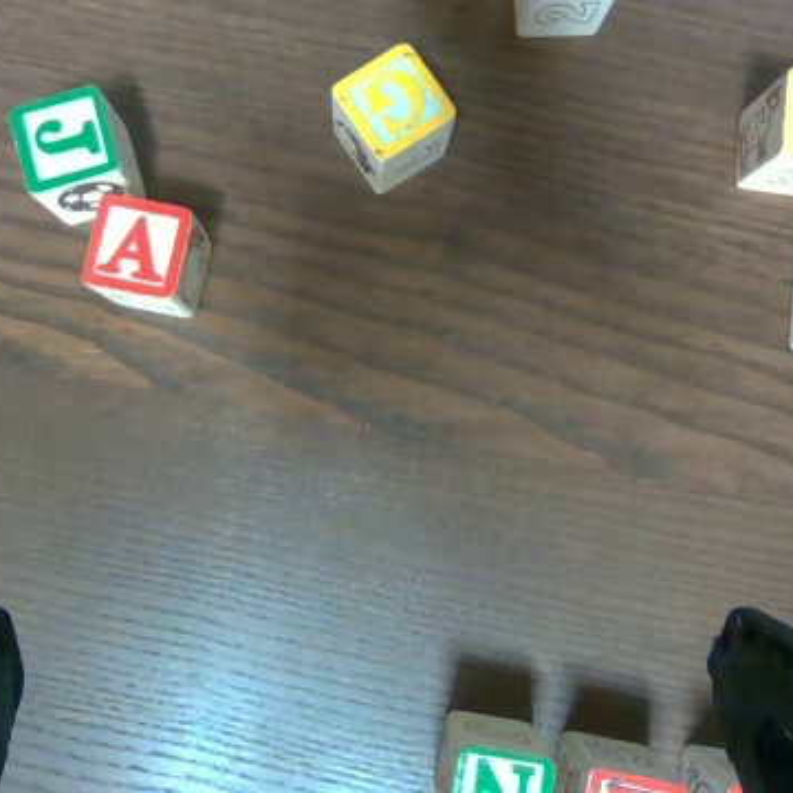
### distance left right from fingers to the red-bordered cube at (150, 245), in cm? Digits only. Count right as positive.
-6.5

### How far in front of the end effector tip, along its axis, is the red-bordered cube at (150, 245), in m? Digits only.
0.150

